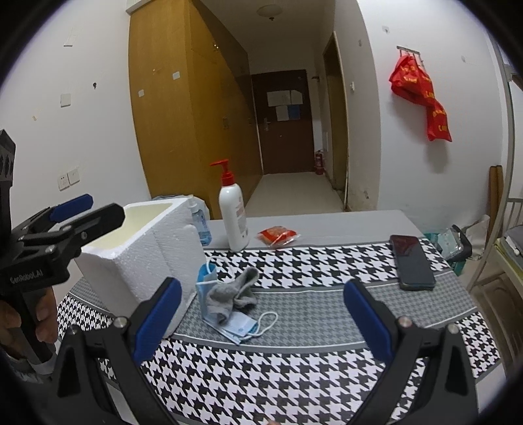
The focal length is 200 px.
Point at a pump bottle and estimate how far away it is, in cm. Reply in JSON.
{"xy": [232, 212], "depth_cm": 40.7}
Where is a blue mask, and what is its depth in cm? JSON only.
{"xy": [237, 327], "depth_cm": 25.6}
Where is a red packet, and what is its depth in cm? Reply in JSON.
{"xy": [278, 235], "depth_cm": 44.4}
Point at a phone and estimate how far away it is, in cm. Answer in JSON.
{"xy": [412, 262], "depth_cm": 30.6}
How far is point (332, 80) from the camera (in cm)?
204.6
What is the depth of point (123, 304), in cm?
22.6
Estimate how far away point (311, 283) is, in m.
0.331
